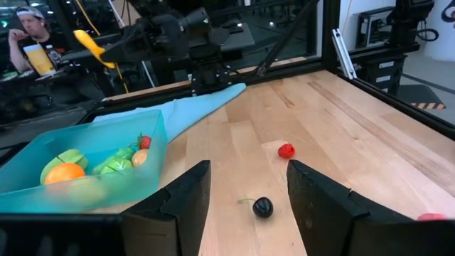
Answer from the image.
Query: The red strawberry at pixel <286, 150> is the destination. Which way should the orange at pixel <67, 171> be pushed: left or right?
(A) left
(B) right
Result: B
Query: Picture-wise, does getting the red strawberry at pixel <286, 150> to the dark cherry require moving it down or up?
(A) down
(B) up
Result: A
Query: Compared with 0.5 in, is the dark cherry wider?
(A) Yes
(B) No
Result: A
